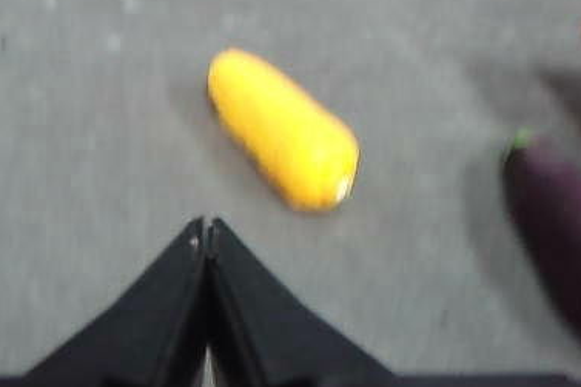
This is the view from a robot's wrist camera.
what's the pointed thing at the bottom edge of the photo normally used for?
it's a gripper, used for grabbing and picking things up.
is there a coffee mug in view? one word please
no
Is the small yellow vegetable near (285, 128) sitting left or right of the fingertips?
right
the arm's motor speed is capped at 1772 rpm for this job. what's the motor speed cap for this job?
the motor speed is capped at 1772 rpm.
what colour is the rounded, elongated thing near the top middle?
bright yellow
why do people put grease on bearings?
grease cuts down friction and wear so the bearing turns smoothly.
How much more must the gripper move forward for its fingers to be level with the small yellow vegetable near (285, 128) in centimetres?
23.1
